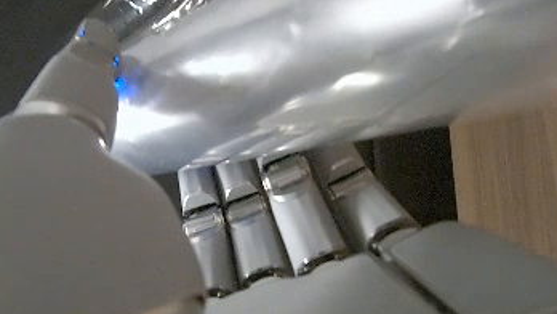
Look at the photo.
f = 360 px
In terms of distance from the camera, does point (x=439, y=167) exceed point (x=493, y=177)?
Yep.

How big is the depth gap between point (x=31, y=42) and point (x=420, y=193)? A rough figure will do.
Roughly 149 mm.

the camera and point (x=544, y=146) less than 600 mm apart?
Yep.

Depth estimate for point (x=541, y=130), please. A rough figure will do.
Approximately 312 mm.

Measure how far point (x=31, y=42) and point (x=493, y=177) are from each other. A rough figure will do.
It's about 775 mm.

